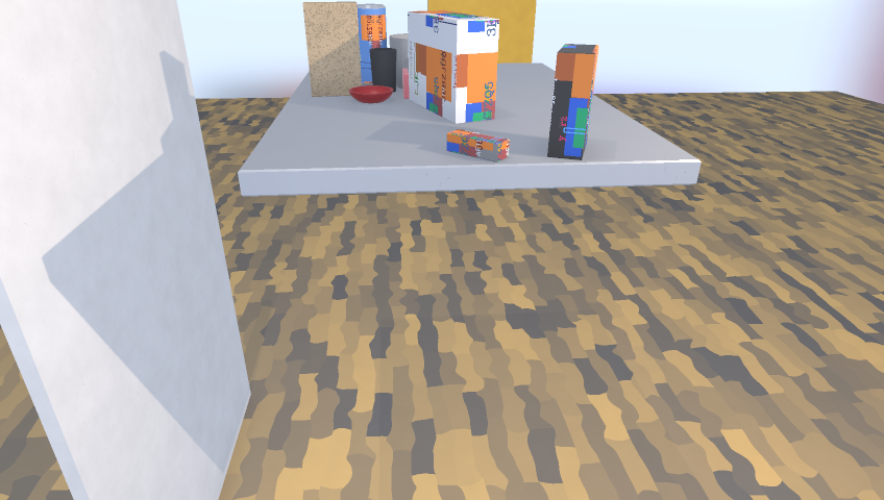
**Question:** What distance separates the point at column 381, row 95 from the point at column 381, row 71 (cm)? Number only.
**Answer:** 9

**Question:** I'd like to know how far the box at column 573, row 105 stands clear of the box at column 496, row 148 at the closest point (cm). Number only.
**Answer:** 4

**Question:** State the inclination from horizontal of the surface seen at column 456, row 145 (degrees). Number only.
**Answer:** 90

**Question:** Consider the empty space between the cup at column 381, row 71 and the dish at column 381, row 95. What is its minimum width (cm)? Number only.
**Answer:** 2

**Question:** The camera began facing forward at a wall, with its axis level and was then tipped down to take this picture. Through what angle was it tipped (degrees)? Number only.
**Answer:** 27

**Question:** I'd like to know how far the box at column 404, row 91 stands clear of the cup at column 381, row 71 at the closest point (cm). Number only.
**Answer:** 1

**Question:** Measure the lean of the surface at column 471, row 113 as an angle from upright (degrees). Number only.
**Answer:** 0

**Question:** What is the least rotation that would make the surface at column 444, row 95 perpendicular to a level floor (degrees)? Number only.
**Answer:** 0

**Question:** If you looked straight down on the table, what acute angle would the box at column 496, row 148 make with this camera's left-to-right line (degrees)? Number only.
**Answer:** 37

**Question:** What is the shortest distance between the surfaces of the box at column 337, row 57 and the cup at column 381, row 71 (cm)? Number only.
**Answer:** 2

